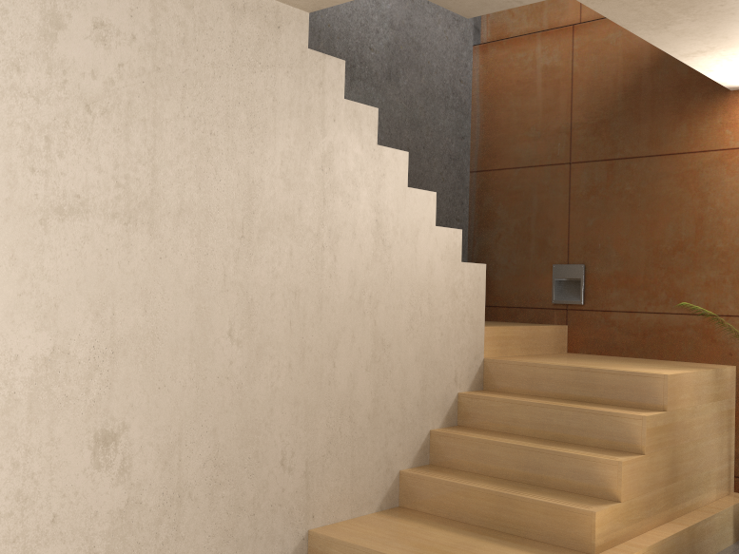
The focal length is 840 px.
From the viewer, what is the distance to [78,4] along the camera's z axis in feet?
9.48

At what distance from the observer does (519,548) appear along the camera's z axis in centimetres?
365

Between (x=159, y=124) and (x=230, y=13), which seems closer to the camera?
(x=159, y=124)

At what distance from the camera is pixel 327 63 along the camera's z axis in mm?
3854

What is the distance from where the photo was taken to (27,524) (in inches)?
109

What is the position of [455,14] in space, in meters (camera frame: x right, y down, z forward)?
(0.61, -1.87, 6.02)

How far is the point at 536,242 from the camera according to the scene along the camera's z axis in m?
5.80

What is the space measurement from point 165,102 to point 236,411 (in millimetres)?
1277

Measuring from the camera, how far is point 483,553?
3.56 meters

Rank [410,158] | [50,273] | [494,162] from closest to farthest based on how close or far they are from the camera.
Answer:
[50,273]
[410,158]
[494,162]

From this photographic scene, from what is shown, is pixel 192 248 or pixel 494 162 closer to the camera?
pixel 192 248

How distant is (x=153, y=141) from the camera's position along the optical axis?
3133 mm

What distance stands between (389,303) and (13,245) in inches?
77.7

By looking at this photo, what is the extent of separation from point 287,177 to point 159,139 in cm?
68

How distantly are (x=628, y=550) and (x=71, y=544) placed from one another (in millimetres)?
2301

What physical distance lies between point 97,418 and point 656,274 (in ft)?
11.8

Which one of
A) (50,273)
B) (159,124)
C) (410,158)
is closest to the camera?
(50,273)

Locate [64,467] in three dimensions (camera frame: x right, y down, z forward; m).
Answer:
(-1.05, 0.66, 2.87)

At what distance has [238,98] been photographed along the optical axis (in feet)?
11.3

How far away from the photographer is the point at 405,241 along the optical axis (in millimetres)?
4308

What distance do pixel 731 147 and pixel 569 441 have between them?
207 centimetres

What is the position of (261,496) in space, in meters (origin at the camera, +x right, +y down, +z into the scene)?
(-0.46, 0.93, 3.57)

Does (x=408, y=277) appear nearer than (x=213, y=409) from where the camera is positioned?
No
